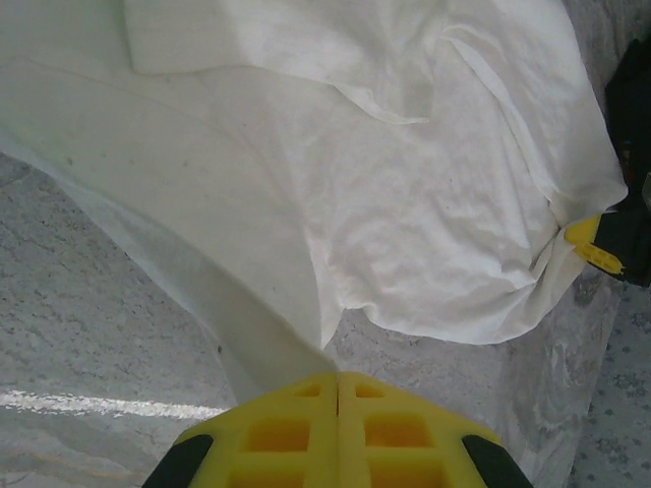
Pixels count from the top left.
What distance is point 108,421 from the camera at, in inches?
About 6.8 in.
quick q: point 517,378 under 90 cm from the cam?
Yes.
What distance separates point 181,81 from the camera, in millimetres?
About 169 mm.
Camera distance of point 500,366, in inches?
About 16.4 in.
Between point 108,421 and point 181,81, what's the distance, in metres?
About 0.151 m.
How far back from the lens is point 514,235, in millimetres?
About 382 mm.
